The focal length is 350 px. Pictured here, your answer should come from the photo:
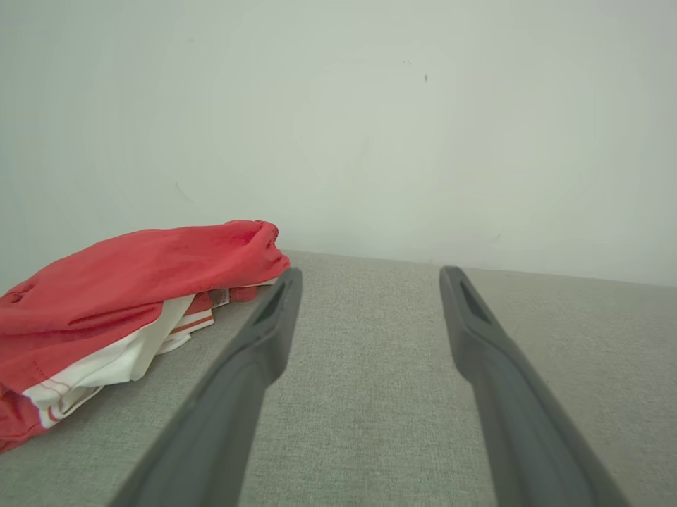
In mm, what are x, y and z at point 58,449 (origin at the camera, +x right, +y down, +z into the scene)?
(-179, 126, 219)

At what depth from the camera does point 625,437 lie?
229mm

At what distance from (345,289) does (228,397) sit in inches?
12.83

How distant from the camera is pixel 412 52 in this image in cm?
52.1

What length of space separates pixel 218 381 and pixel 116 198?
0.708 meters

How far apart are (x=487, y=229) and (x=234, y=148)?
1.538 ft

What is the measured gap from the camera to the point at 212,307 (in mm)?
343

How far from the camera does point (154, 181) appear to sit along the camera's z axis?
2.084ft

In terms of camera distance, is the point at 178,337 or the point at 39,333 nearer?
the point at 39,333

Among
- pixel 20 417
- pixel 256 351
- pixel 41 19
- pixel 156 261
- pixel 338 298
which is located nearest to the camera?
pixel 256 351

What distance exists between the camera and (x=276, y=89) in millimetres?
559

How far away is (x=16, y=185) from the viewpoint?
66.3 centimetres

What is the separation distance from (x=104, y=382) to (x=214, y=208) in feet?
1.501

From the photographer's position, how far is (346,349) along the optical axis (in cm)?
30.0

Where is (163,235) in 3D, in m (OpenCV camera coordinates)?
(-0.156, -0.016, 0.319)

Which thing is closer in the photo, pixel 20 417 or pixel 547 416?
pixel 547 416

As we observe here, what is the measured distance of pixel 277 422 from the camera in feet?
0.781

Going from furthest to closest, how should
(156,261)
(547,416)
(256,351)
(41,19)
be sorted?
(41,19)
(156,261)
(256,351)
(547,416)

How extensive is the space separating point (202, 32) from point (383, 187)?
1.193ft

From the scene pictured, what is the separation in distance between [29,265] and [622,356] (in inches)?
39.72

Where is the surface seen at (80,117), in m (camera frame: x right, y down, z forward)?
(-0.433, -0.228, 0.604)

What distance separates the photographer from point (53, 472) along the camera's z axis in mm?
207

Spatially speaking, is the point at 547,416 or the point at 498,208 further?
the point at 498,208
